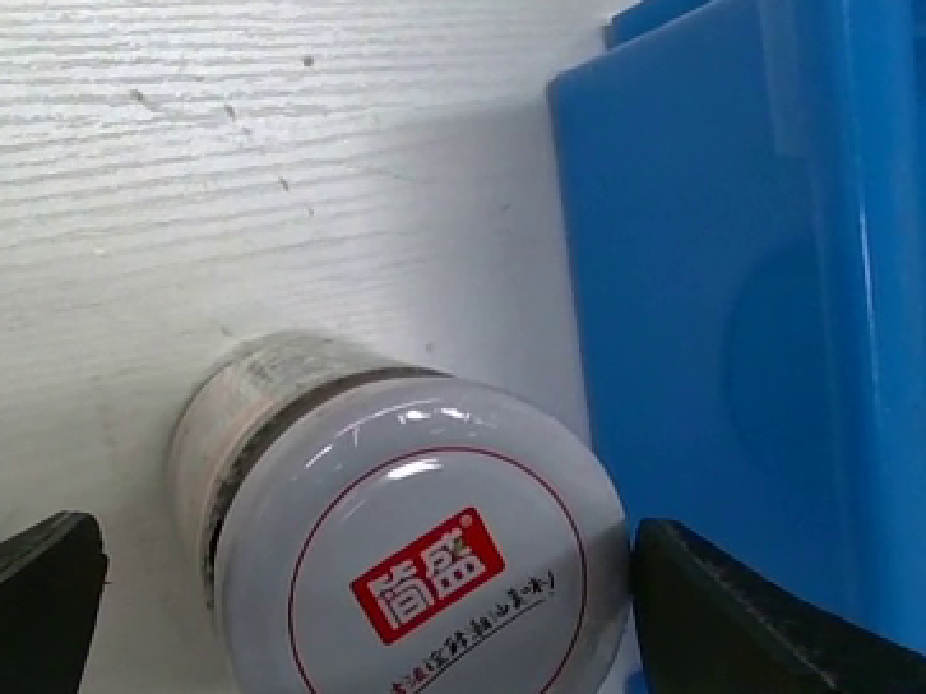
the blue bin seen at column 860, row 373 separation from fingertips	0.074 meters
